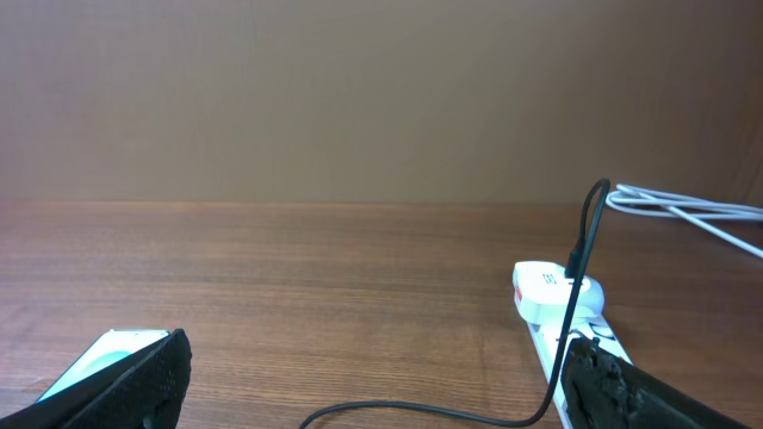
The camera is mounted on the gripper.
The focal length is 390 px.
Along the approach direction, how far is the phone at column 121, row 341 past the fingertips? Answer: 19.7 cm.
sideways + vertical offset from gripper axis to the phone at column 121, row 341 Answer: 23.7 cm left, 18.1 cm down.
